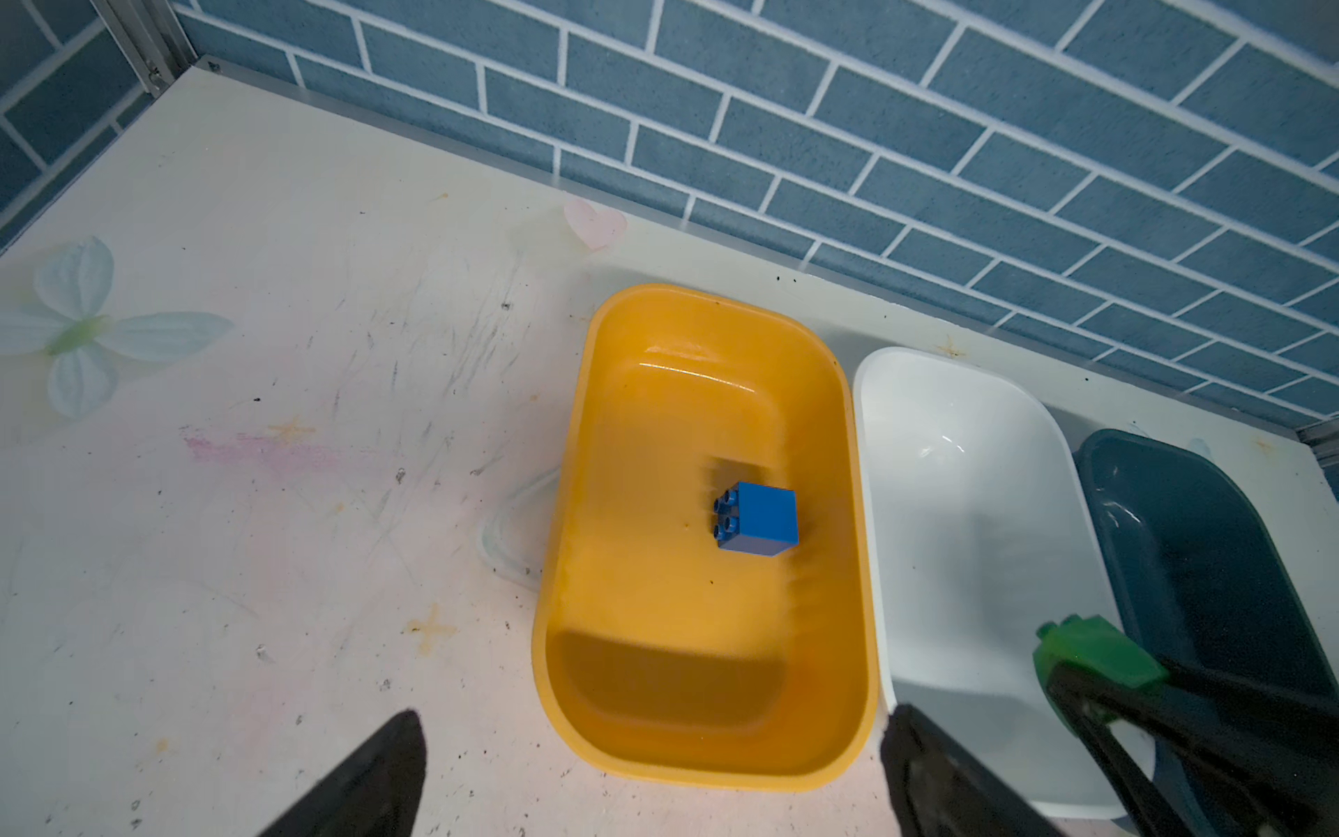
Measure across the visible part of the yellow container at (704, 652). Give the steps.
Real size ~ 24.6 cm
Edge pixels: (685, 783), (766, 311)
Apparent size = sqrt((766 - 685)**2 + (783 - 311)**2) = 479 px
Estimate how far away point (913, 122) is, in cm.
34.2
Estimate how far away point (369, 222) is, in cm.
33.8
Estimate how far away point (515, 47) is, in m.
0.346
